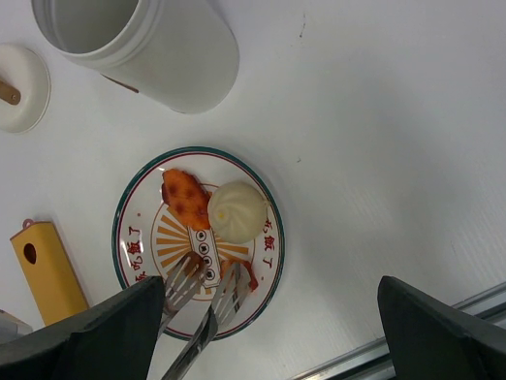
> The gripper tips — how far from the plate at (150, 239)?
305 millimeters
